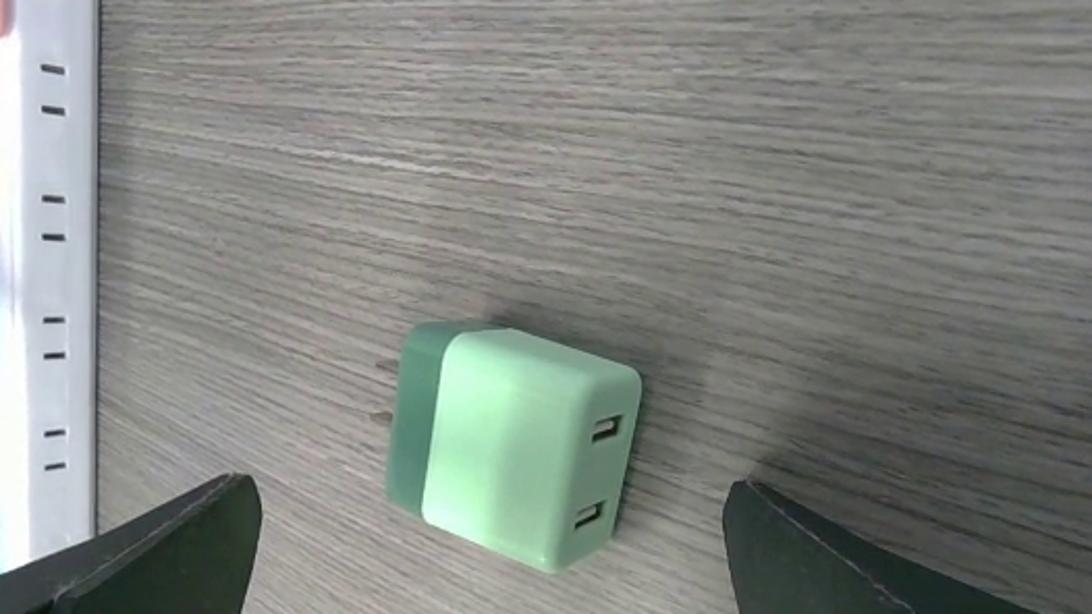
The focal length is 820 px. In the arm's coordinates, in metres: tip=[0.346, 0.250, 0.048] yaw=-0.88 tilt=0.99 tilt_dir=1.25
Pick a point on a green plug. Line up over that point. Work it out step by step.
Green plug: at (513, 424)
Where the gripper would land: (506, 496)
Gap right in the image ≈ 0.002 m
Gap up in the image ≈ 0.014 m
Image right, in the arm's axes = (cos(yaw), sin(yaw)) = (cos(-0.88), sin(-0.88)) = (0.637, -0.771)
Image up, in the arm's axes = (-sin(yaw), cos(yaw)) = (0.771, 0.637)
Move = gap right × image right + gap up × image up = 0.002 × (0.637, -0.771) + 0.014 × (0.771, 0.637) = (0.012, 0.007) m
Target = tip + move = (0.346, 0.250) + (0.012, 0.007) = (0.358, 0.257) m
Length of the move = √(0.012² + 0.007²) = 0.014 m
Lined up before the move (within 0.02 m)? 0.014 < 0.02, so yes
